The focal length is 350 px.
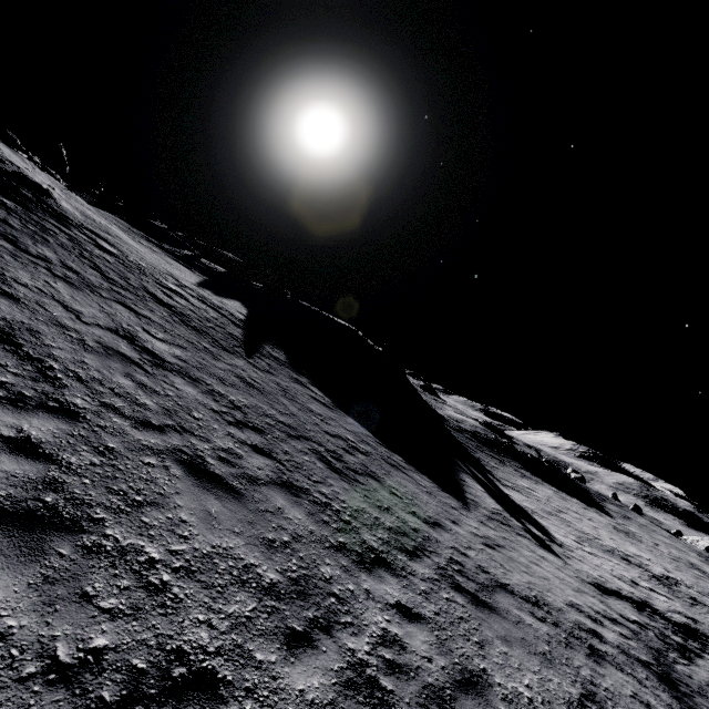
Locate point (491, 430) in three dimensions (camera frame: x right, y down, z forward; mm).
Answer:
(22107, 12262, 57281)

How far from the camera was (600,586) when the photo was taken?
13.2 meters

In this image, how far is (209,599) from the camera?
3912 millimetres

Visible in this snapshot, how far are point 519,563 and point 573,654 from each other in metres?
3.52

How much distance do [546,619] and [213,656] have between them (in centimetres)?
817

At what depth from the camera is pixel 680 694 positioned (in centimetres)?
834

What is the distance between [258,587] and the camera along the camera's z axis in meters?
4.45

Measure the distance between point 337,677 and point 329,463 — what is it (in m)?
5.65

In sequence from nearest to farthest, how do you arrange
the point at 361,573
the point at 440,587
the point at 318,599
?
1. the point at 318,599
2. the point at 361,573
3. the point at 440,587

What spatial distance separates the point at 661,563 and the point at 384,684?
109ft

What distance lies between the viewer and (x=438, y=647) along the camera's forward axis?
209 inches

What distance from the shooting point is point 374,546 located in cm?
699

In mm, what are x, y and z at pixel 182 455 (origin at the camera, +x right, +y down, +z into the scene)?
(-2906, 1710, 5980)

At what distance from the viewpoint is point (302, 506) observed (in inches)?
266

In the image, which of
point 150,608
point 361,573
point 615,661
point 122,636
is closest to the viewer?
point 122,636

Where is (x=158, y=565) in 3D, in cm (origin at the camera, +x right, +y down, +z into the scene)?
(-216, 234, 392)

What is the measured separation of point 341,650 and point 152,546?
2585 mm

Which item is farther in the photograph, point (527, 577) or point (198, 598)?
point (527, 577)

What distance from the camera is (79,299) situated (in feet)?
31.1

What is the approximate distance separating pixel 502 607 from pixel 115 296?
13.8 metres

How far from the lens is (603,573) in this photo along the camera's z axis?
1531cm

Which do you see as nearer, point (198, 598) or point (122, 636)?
point (122, 636)

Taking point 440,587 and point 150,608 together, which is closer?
point 150,608
